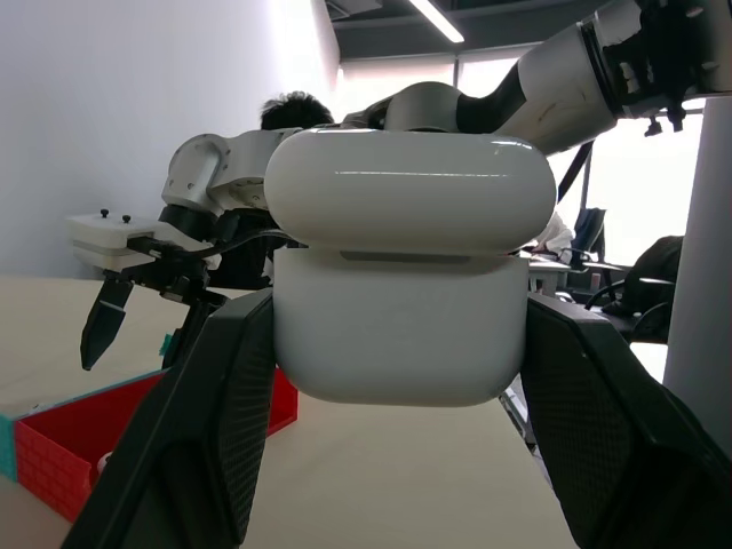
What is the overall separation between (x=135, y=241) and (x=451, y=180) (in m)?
0.281

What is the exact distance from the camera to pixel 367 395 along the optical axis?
0.088m

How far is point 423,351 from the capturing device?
85 millimetres

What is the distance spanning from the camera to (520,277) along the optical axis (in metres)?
0.087

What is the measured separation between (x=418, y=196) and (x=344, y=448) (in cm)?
29.6

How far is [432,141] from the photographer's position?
0.079m

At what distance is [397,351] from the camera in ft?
0.279

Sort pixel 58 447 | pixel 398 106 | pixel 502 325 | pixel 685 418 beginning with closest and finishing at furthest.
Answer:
pixel 685 418
pixel 502 325
pixel 58 447
pixel 398 106

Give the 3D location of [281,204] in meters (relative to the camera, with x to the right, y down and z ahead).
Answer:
(-0.015, -0.013, 0.080)

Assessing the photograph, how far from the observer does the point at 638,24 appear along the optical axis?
0.807 feet

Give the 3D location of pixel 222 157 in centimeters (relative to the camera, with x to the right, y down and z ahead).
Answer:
(-11.2, -9.5, 35.6)

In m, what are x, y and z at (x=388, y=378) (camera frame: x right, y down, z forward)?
(0.004, 0.019, 0.086)

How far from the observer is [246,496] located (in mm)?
72

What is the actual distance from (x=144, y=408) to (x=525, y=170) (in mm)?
70

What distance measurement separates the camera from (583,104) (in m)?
0.272

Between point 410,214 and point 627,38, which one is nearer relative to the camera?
point 410,214

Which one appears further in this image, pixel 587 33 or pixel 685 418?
pixel 587 33

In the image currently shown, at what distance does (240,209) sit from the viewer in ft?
1.206

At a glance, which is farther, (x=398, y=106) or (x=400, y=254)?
(x=398, y=106)

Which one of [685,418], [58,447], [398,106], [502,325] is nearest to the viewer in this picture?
[685,418]

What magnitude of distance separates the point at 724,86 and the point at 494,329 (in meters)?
0.259

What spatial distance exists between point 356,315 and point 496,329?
1.04 inches

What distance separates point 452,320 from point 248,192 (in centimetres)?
29.5
